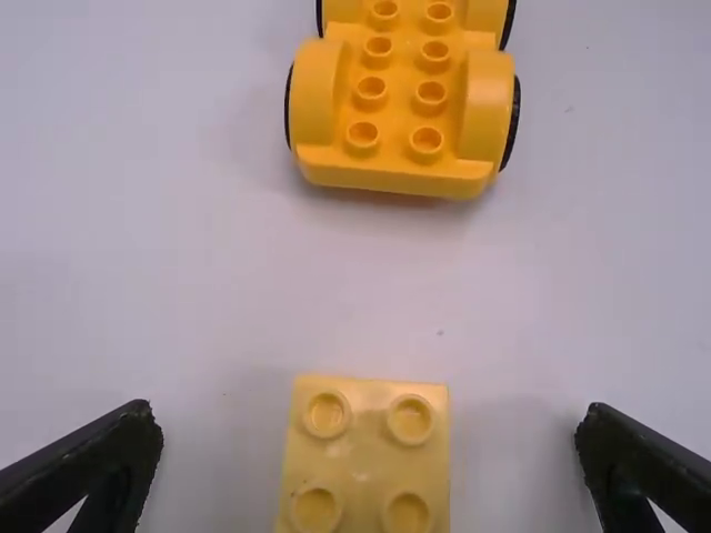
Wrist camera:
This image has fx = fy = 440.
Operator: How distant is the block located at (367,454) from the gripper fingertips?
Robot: The block located at (367,454) is 0.013 metres away.
